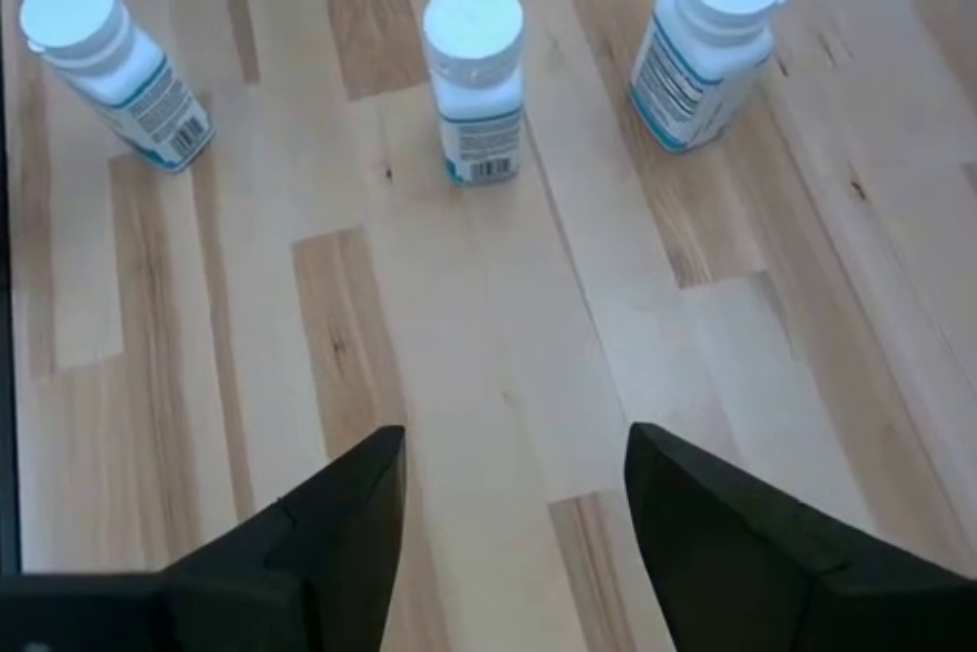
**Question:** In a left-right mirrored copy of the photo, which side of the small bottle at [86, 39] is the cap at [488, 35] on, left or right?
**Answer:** left

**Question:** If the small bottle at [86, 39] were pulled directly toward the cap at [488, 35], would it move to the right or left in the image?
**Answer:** right

